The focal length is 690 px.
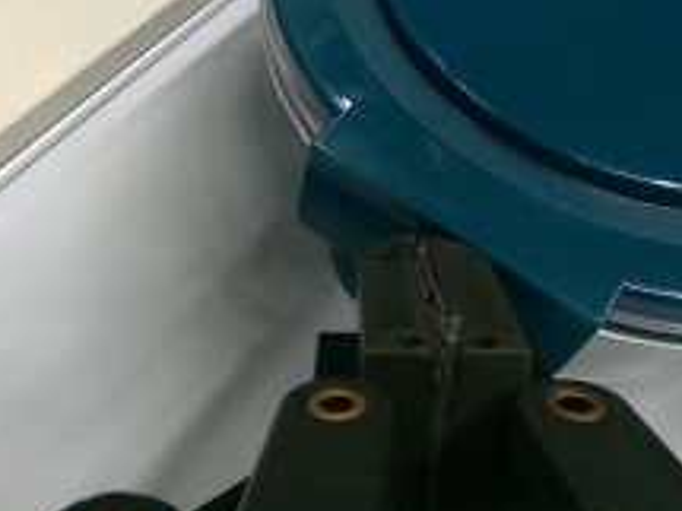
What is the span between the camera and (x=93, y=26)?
7.54 inches

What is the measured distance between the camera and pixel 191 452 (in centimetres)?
14.6

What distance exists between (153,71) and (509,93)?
0.13 metres

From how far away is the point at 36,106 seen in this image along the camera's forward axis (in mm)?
176

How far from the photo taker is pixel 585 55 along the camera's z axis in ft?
0.36

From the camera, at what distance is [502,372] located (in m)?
0.07

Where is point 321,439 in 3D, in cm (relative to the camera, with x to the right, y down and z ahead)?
(-0.2, 1.8, 6.5)

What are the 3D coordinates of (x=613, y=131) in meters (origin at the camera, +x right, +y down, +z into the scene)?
(0.040, -0.018, 0.101)

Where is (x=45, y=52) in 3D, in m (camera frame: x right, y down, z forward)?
(-0.078, -0.054, 0.185)

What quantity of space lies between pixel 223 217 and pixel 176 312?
0.03 m

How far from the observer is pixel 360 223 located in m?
0.10

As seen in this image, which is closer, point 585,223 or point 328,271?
point 585,223

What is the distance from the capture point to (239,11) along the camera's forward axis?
0.22 metres

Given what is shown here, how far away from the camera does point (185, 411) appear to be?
151 millimetres

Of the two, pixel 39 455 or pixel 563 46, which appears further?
pixel 39 455

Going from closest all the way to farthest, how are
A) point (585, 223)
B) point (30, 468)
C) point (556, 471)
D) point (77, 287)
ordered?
point (556, 471) → point (585, 223) → point (30, 468) → point (77, 287)

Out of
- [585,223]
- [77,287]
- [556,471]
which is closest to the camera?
[556,471]

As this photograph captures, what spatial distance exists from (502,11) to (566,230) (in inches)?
1.69

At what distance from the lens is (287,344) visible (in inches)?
6.32

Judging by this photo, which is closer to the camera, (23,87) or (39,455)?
(39,455)

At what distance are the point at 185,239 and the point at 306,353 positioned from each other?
4.3cm

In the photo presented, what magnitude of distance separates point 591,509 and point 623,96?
2.76 inches
